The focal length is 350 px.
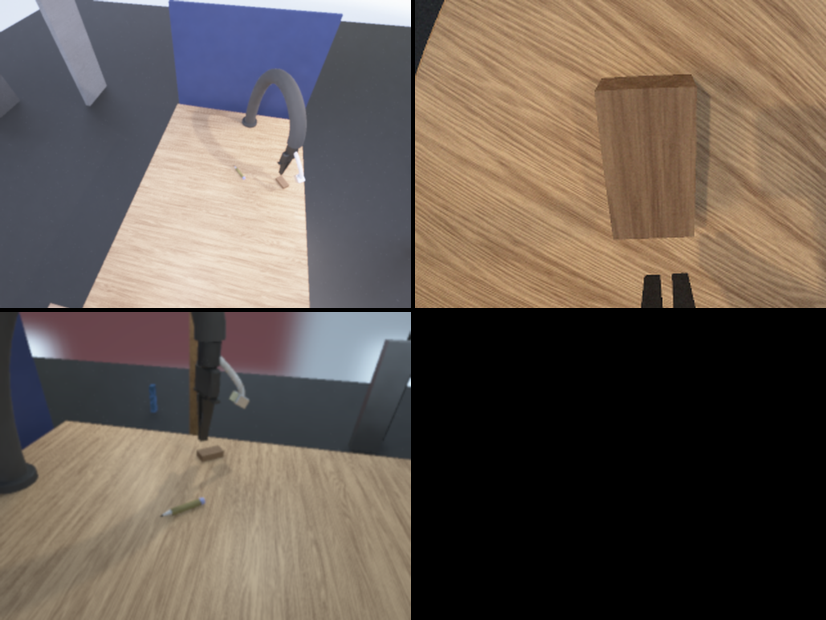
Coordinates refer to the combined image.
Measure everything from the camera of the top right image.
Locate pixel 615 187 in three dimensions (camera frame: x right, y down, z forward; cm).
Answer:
(-0.2, 1.2, 12.9)

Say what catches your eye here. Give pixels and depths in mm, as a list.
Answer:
- block (649, 154): 121 mm

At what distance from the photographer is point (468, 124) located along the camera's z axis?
141mm

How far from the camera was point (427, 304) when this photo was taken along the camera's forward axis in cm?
20.5

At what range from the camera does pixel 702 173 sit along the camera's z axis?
14.3 centimetres

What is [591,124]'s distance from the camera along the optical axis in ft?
0.450

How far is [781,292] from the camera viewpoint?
0.565ft

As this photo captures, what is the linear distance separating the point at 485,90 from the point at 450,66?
19 millimetres

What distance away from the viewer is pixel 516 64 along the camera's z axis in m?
0.128

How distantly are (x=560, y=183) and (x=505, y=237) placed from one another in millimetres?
47

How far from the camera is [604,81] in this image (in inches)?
4.85

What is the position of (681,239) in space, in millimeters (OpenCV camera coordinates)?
(28, 40, 159)

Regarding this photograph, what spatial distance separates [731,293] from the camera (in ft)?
0.572
